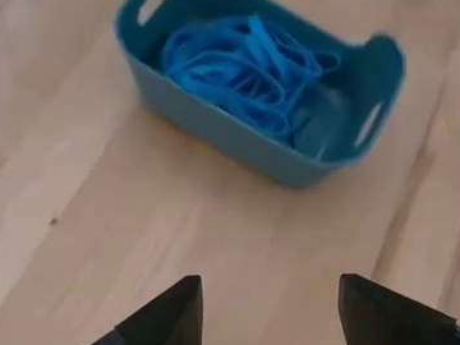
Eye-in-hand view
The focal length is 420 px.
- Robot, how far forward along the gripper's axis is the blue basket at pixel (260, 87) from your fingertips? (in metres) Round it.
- Around 0.18 metres.
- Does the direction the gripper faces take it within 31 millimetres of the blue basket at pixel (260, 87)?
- No.
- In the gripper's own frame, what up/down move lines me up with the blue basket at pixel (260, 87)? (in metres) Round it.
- Up by 0.05 metres.
